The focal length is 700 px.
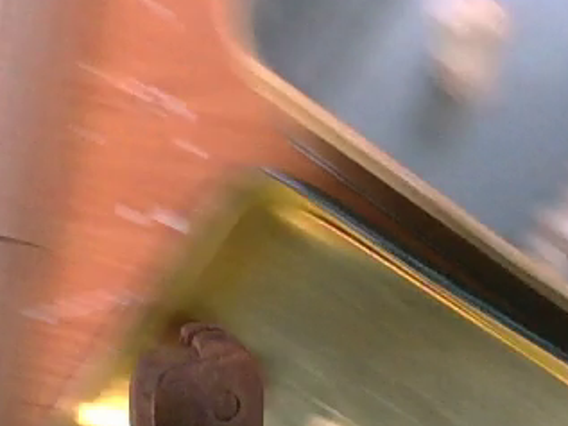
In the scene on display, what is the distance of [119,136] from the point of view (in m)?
0.218

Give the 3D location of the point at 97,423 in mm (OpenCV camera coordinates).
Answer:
(-55, 63, 201)

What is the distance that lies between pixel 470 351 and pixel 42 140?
0.137 metres

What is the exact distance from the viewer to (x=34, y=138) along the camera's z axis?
20.6 cm

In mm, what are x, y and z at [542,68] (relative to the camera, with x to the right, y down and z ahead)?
(68, -38, 197)

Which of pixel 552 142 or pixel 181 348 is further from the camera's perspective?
pixel 552 142

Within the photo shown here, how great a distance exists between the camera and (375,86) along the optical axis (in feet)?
0.670

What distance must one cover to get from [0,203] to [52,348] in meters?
0.049

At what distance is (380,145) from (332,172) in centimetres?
1.5

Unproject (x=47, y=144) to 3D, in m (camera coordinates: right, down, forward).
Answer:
(-0.074, -0.022, 0.213)

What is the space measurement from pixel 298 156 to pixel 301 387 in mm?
65

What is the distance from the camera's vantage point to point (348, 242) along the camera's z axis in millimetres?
196

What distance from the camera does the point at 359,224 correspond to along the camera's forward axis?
0.197 metres

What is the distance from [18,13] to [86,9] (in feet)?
0.094

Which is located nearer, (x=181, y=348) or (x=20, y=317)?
(x=181, y=348)

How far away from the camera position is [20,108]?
0.198 metres

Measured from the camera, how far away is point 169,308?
0.671ft

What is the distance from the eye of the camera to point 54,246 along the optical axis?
21.5cm

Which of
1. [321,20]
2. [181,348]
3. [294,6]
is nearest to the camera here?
[181,348]

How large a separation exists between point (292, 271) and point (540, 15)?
0.314 ft

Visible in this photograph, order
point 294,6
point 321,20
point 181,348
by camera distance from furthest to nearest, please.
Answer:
point 321,20 > point 294,6 > point 181,348

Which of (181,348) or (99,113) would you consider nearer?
(181,348)

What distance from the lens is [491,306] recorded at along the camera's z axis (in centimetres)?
18.7
